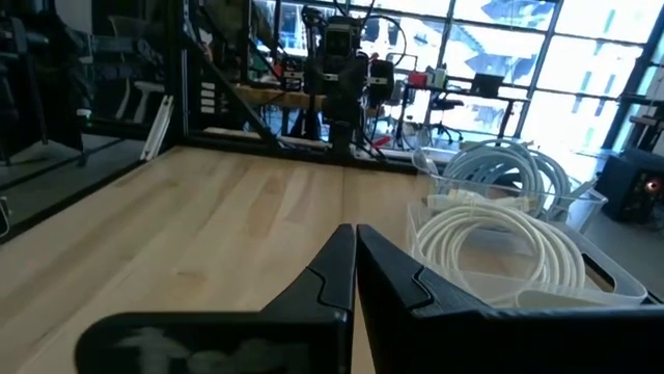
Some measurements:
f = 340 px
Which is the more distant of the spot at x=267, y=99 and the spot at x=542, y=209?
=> The spot at x=267, y=99
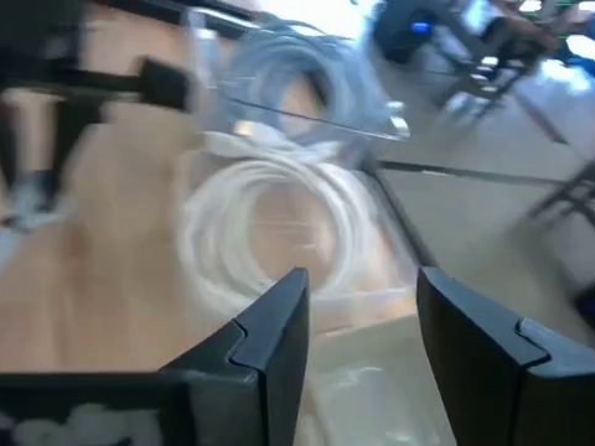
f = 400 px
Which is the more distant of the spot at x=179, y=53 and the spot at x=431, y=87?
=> The spot at x=431, y=87
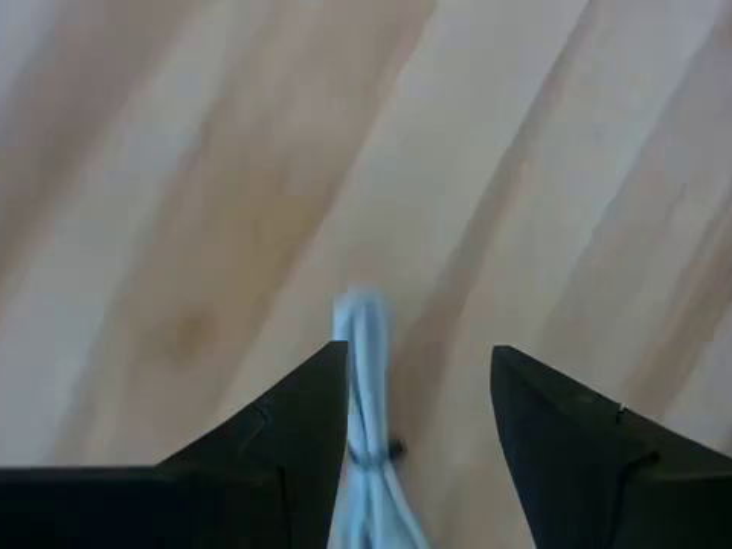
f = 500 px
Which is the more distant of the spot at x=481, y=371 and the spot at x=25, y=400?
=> The spot at x=481, y=371
